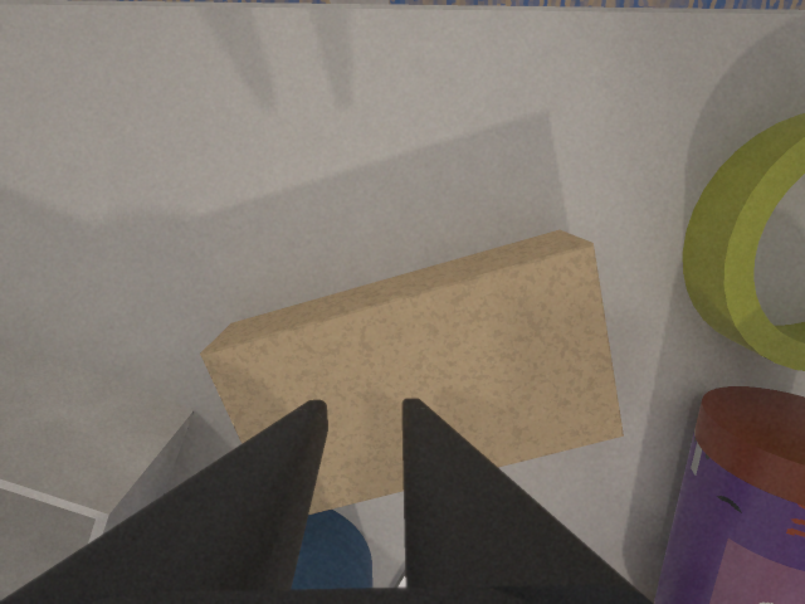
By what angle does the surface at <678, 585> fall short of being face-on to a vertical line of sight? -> Approximately 89 degrees
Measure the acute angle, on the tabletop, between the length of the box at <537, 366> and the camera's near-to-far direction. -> Approximately 77 degrees
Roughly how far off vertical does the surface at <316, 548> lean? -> Approximately 3 degrees
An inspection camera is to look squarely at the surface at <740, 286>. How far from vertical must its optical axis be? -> Approximately 0 degrees
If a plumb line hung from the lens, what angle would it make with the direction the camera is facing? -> Approximately 17 degrees
